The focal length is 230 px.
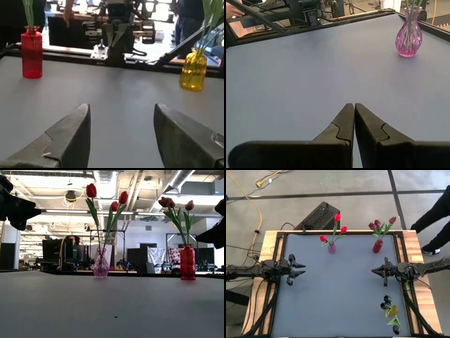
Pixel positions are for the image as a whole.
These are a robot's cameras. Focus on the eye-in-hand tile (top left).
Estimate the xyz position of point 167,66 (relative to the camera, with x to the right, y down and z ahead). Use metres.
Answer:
(0.180, -0.058, 0.763)

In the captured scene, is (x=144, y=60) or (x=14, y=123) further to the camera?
(x=144, y=60)

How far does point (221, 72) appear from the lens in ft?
2.51

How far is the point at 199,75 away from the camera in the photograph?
62.8 cm

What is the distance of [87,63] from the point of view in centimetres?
75.4

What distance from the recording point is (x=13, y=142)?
0.35m

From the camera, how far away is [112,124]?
1.436 feet

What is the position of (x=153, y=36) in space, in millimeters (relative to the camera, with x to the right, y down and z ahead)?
(103, -118, 572)

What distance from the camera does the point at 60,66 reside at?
2.298 ft

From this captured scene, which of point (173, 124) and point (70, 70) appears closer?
point (173, 124)

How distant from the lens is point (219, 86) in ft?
2.27

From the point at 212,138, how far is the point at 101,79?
573 millimetres

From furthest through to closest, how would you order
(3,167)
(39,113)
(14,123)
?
(39,113), (14,123), (3,167)

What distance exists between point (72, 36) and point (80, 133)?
1836mm

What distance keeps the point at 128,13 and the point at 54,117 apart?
309 millimetres

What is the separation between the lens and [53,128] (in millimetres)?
78

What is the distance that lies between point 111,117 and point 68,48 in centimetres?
49.9

